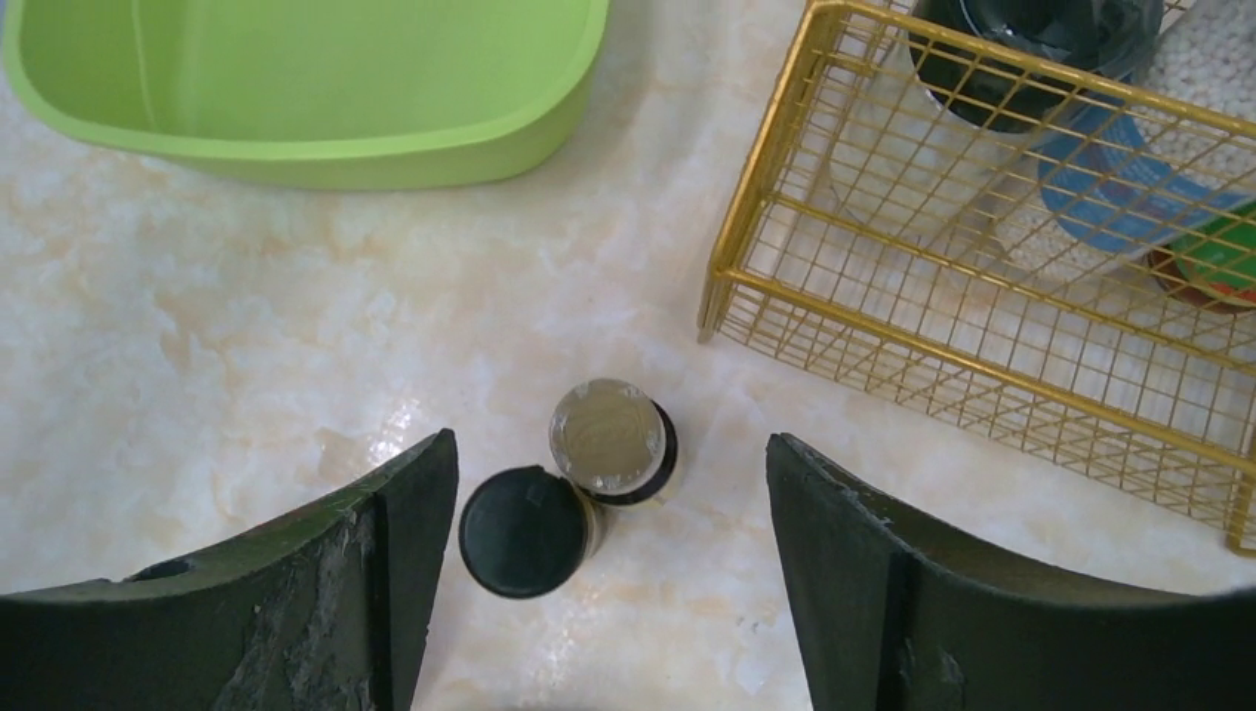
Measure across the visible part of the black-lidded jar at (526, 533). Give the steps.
True size ≈ 4.1 cm
Opposite edges: (477, 487), (571, 576)
Apparent size = sqrt((571 - 477)^2 + (576 - 487)^2) = 129 px
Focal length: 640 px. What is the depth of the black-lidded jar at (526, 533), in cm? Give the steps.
Distance from the camera = focal length * true size / apparent size = 640 * 4.1 / 129 = 20.3 cm
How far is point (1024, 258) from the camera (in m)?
0.273
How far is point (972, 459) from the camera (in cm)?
29.6
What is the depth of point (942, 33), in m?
0.167
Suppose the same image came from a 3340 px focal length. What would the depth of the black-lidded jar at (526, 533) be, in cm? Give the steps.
Distance from the camera = focal length * true size / apparent size = 3340 * 4.1 / 129 = 106.2 cm
